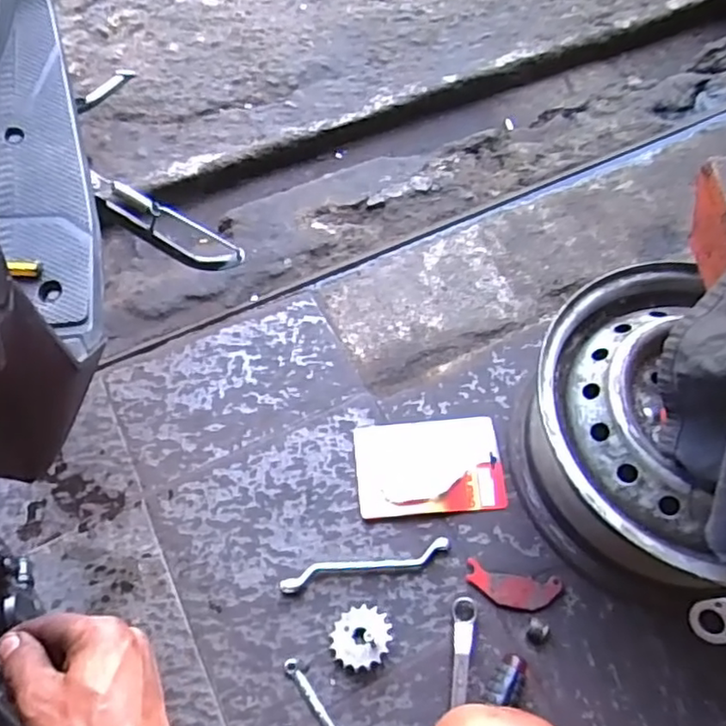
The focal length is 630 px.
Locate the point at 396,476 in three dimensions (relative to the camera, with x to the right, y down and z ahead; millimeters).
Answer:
(40, 135, 749)

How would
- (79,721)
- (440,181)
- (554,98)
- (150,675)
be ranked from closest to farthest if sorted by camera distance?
(79,721) → (150,675) → (440,181) → (554,98)

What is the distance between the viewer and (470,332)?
0.866 meters

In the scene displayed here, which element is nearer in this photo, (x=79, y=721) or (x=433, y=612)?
(x=79, y=721)

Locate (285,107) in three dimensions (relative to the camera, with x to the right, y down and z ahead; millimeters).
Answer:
(-138, -454, 1125)

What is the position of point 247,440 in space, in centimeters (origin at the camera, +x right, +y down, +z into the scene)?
(-14.1, 9.5, 77.4)

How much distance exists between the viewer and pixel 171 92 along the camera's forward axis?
1135 mm

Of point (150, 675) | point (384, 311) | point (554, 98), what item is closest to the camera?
point (150, 675)

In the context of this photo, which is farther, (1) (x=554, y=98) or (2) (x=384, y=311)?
(1) (x=554, y=98)

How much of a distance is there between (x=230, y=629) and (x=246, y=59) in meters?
1.004

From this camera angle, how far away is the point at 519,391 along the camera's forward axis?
31.46 inches

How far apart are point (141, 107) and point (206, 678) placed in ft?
3.037

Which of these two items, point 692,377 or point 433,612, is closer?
point 692,377

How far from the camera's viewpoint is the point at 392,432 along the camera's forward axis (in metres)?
0.784

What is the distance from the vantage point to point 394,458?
763 millimetres

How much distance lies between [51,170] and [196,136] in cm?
50.9

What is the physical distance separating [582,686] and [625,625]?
0.261 feet

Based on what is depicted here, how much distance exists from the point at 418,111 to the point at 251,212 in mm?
376

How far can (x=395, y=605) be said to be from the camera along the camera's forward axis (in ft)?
2.255

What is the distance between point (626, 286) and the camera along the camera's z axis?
0.718 m

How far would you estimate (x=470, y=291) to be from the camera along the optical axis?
2.944 feet

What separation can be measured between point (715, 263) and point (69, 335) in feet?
2.009

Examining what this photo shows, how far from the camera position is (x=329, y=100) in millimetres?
1131
